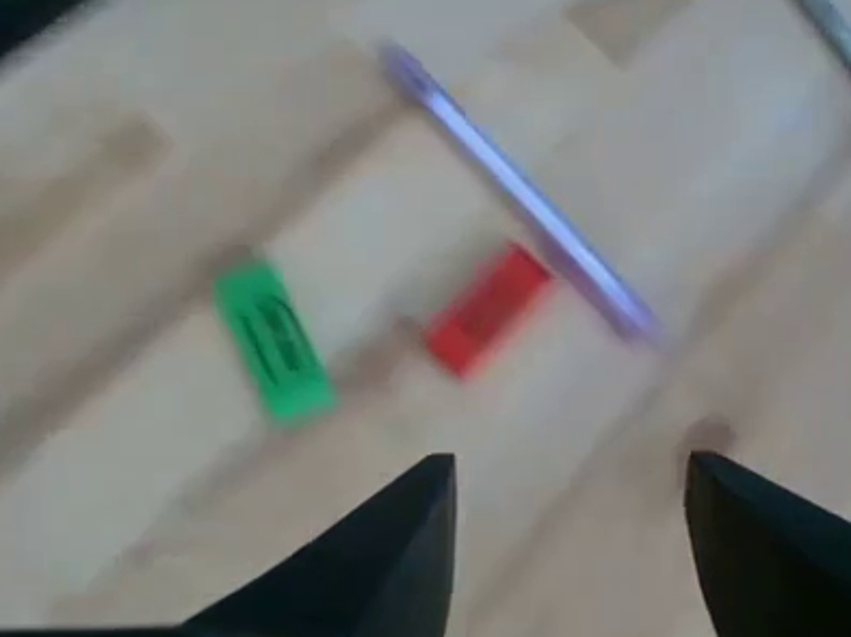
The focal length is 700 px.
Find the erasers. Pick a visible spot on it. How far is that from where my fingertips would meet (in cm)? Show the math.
Where the fingertips would meet: pixel (582, 481), depth ≈ 10.9 cm
Erasers: pixel (488, 310), depth ≈ 23.8 cm
Forward = object depth - fingertip depth = 23.8 - 10.9 = 12.9 cm
Right of the fingertips ≈ -1.9 cm
Down from the fingertips ≈ -3.6 cm
Straight-line distance = sqrt(forward^2 + right^2 + down^2) = sqrt(12.9^2 + (-1.9)^2 + (-3.6)^2) = 13.5 cm
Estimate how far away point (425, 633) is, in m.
0.084
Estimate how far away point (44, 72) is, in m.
0.214
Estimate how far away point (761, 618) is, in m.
0.081
